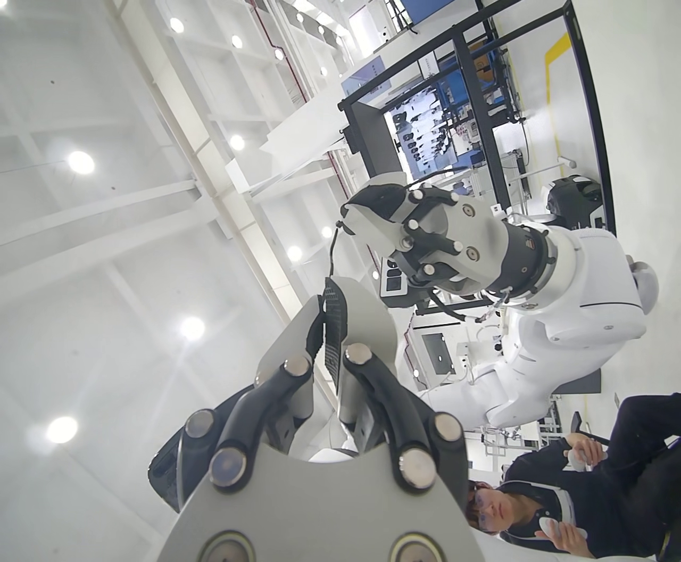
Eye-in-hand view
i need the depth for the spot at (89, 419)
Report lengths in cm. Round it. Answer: 207 cm
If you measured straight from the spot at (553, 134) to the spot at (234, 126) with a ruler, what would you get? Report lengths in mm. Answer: 3603 mm
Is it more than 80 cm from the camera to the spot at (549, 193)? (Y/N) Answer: Y
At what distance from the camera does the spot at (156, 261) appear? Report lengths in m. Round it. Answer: 2.65 m
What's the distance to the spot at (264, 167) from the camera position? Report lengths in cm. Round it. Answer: 306 cm
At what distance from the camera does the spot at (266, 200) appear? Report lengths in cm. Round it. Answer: 354 cm
